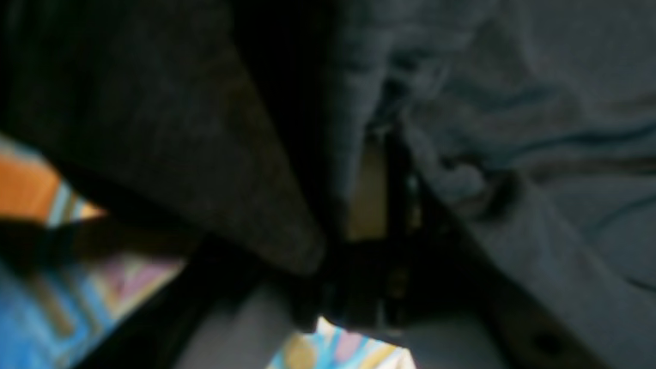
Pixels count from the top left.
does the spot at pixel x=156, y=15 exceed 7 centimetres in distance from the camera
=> yes
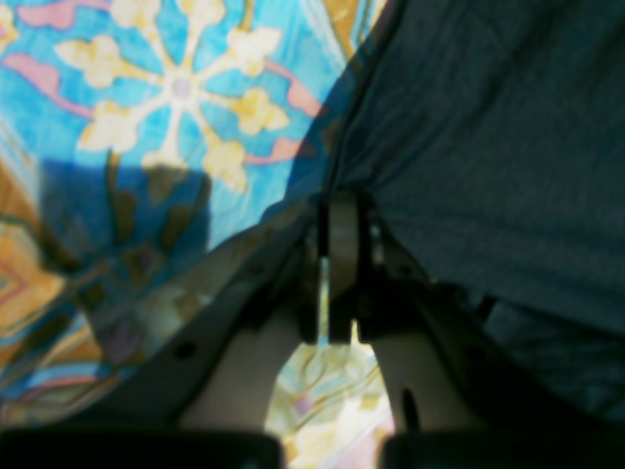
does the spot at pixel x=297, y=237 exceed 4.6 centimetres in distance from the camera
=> yes
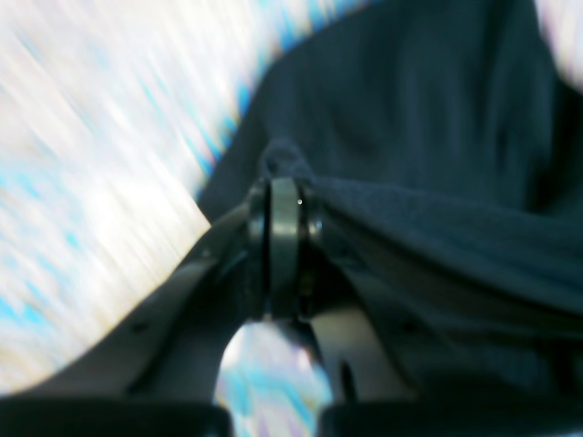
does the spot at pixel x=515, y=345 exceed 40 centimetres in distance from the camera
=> no
